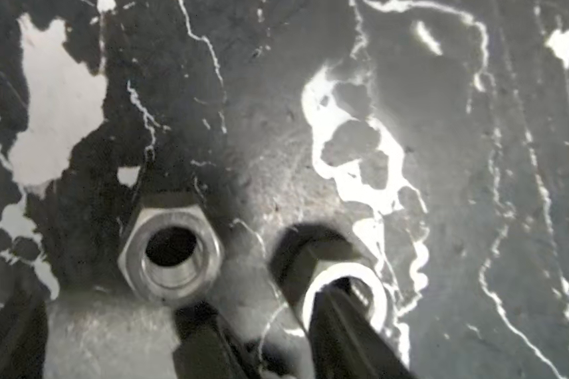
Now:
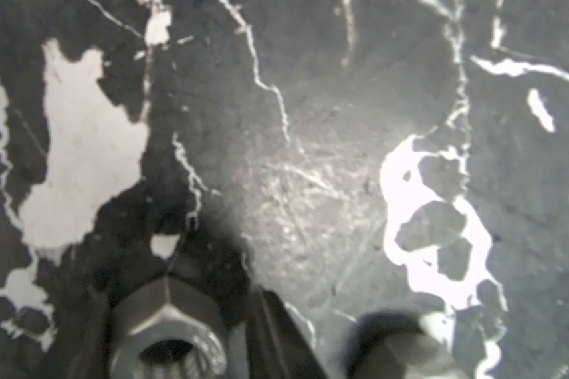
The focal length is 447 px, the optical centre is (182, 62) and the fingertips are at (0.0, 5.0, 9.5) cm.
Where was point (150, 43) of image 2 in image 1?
[102, 10]
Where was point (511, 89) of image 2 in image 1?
[400, 23]
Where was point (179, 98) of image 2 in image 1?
[128, 52]
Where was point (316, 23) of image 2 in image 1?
out of view
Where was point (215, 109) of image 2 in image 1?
[158, 59]
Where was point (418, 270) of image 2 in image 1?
[345, 182]
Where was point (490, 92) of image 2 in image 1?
[383, 26]
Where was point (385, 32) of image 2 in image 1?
out of view
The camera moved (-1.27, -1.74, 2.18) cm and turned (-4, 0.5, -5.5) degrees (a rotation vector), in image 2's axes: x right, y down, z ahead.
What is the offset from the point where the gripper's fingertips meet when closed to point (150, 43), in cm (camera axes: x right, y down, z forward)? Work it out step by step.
In image 1: (102, 10)
Lens distortion: small
With the camera's turn undone = (102, 10) rotated by (4, -0.5, 5.5) degrees = (104, -30)
Parallax in y = -30 - 43 = -73 px
Pixels from centre = -30 - 62 = -92 px
Depth = (focal length · move down - pixels from centre · move ahead) / parallax = (447 · (-1.74) - (-92) · 2.18) / (-73) = (-777.78 - (-200.56)) / (-73) = -577.22 / (-73) = 7.9 cm
Right of the camera = (x - centre x) · depth / focal length = (150 - 182) · 7.9 / 447 = -0.6 cm
Down from the camera = (y - centre y) · depth / focal length = (43 - 62) · 7.9 / 447 = -0.3 cm
From the fingertips = (right, down, depth) - fingertips = (-0.6, -0.3, 7.9) - (0.0, 5.0, 9.5) = (-0.6, -5.3, -1.6) cm
Would the fingertips close on that exact spot? no
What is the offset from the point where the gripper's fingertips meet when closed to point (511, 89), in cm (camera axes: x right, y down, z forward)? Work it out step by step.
In image 1: (400, 23)
Lens distortion: small
With the camera's turn undone = (400, 23) rotated by (4, -0.5, 5.5) degrees = (401, 13)
Parallax in x = 401 - 511 = -110 px
Pixels from centre = 401 - 182 = 219 px
Depth = (focal length · move right - pixels from centre · move ahead) / parallax = (447 · (-1.27) - 219 · 2.18) / (-110) = (-567.69 - 477.42) / (-110) = -1045.11 / (-110) = 9.5 cm
Right of the camera = (x - centre x) · depth / focal length = (511 - 182) · 9.5 / 447 = 7.0 cm
Down from the camera = (y - centre y) · depth / focal length = (89 - 62) · 9.5 / 447 = 0.6 cm
From the fingertips = (right, down, depth) - fingertips = (7.0, 0.6, 9.5) - (0.0, 5.0, 9.5) = (7.0, -4.4, 0.0) cm
Would the fingertips close on that exact spot? no
